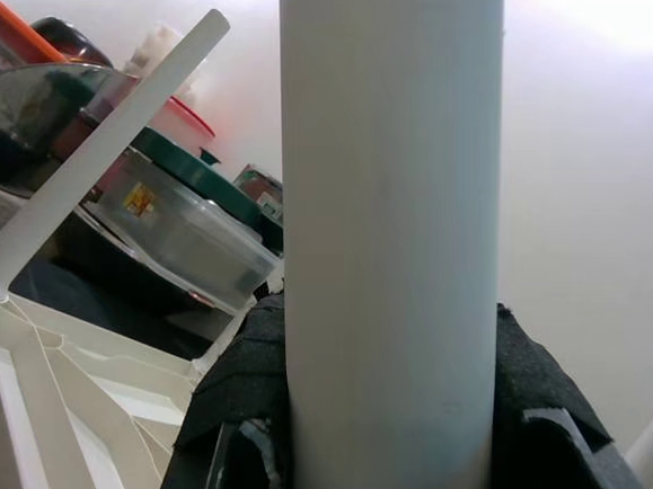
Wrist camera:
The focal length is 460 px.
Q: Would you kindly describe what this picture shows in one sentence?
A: A gripper with black padded fingers is around a thick, pale cylindrical pole, with a white plastic rack holding containers on the left and a plain pale wall behind.
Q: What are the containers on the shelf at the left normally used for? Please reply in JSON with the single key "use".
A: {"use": "storing food or other household items"}
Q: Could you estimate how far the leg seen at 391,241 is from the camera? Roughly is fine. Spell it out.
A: fifty-five millimetres
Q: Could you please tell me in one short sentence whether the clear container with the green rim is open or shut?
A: It appears to be shut, with its green lid on.
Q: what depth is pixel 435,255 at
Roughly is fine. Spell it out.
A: fifty-five millimetres
